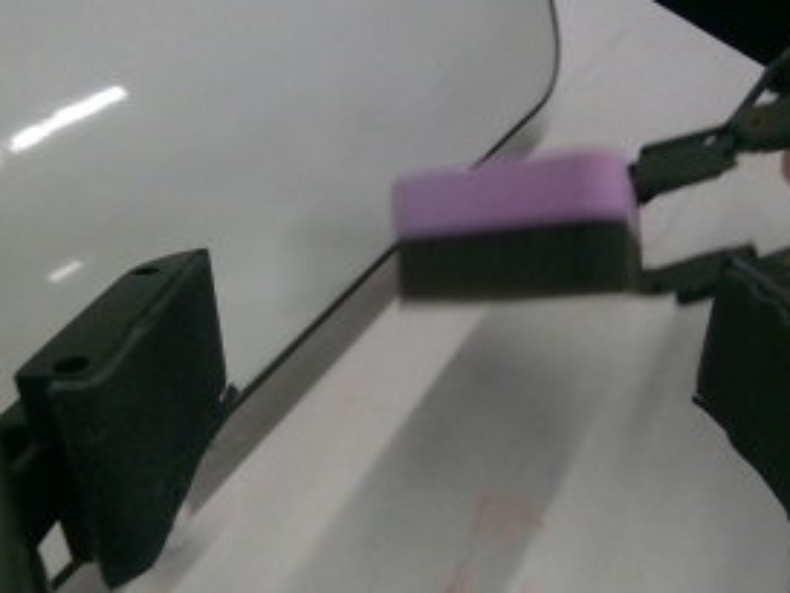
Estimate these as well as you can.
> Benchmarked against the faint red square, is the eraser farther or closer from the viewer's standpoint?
Closer
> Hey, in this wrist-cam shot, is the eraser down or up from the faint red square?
Up
